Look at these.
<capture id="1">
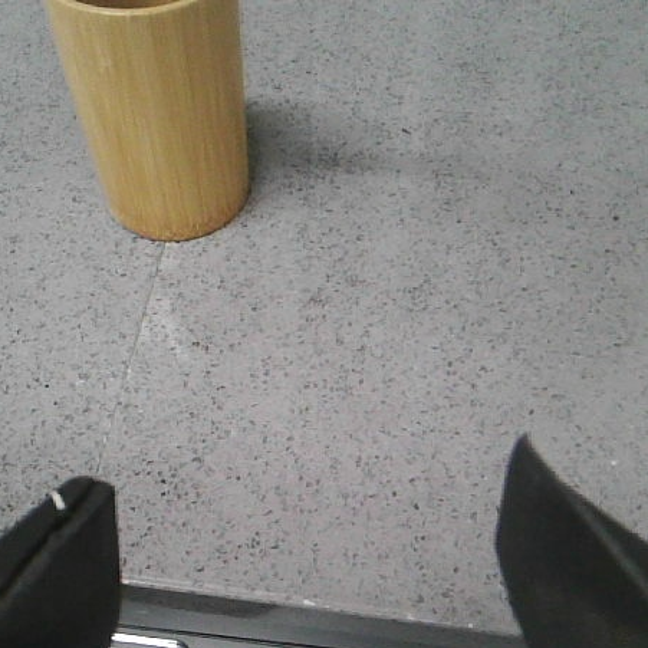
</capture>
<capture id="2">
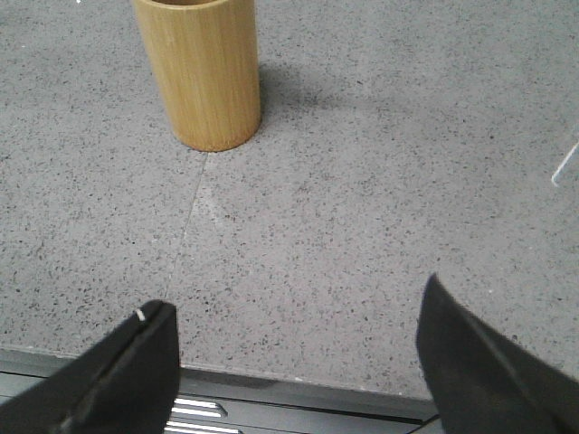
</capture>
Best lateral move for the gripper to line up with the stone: left.
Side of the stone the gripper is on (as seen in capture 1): right
